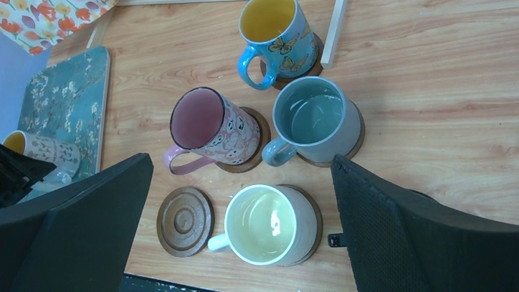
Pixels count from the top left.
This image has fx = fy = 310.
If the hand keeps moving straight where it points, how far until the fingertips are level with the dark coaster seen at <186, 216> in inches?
Approximately 5 in
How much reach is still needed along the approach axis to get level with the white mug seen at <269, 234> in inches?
Approximately 3 in
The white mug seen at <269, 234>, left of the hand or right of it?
Right
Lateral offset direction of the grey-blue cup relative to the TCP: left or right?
Right
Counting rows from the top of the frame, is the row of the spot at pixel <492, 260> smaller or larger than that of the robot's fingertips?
Larger
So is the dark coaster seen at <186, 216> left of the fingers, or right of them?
Left
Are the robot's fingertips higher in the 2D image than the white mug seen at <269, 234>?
Yes
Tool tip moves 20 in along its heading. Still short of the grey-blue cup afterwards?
No
